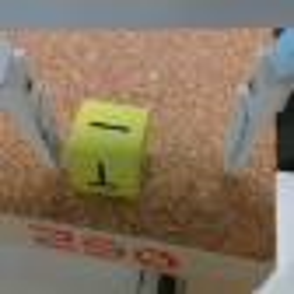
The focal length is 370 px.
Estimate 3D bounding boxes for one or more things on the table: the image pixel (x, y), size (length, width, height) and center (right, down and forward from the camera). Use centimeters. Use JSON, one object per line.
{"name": "yellow cube", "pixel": [106, 141], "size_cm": [3.5, 3.4, 3.5], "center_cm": [-1.8, 0.2, 18.7]}

